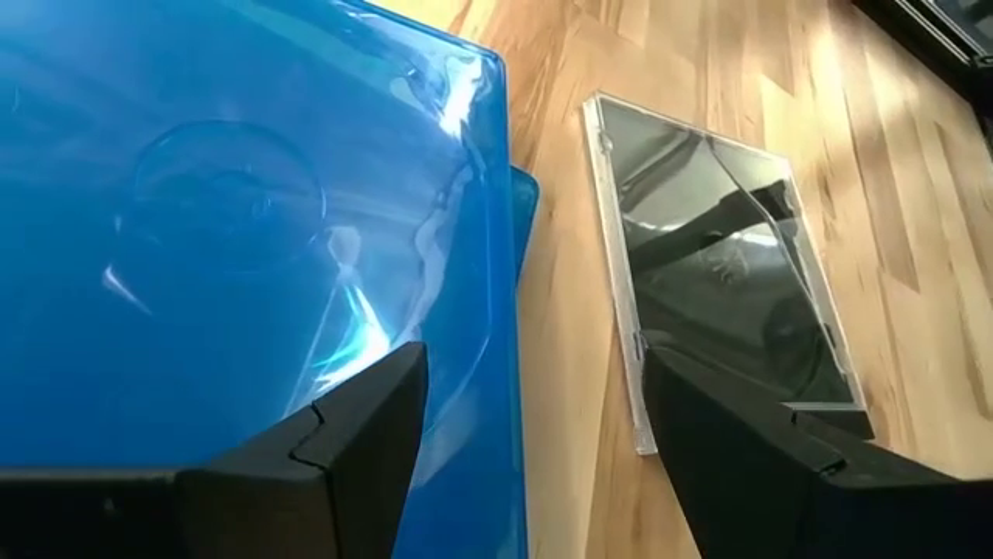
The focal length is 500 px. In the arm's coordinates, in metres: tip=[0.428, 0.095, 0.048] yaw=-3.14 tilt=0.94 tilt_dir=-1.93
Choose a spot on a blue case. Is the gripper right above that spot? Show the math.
Blue case: at (256, 230)
Going straight down, the gripper lands at: (487, 407)
Offset right in the picture ≈ -0.065 m
Offset up in the picture ≈ 0.035 m
Picture right, in the arm's axes = (cos(yaw), sin(yaw)) = (cos(-3.14), sin(-3.14)) = (-1.000, -0.002)
Picture up, in the arm's axes = (-sin(yaw), cos(yaw)) = (0.002, -1.000)
Move = offset right × picture right + offset up × picture up = -0.065 × (-1.000, -0.002) + 0.035 × (0.002, -1.000) = (0.065, -0.035) m
Target = tip + move = (0.428, 0.095) + (0.065, -0.035) = (0.493, 0.060) m
Distance to move = √(0.065² + (-0.035)²) = 0.074 m
Lined up (within 0.02 m)? 0.074 ≥ 0.02, so no
